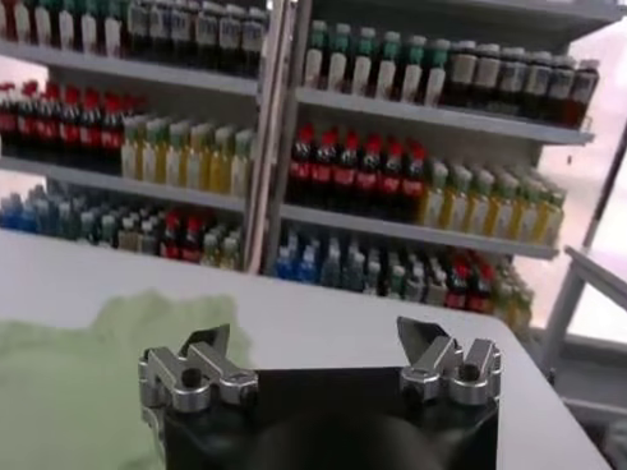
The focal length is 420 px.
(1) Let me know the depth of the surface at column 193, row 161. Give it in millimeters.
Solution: 1323 millimeters.
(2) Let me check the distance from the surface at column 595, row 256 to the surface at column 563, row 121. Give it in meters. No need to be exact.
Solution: 0.41 meters.
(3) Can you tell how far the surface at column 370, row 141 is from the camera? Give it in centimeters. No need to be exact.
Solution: 136 centimeters.
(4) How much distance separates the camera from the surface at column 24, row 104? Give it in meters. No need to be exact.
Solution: 1.31 meters.
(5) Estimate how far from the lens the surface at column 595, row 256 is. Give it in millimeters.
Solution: 1103 millimeters.
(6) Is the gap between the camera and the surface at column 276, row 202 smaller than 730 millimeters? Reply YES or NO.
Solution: NO.
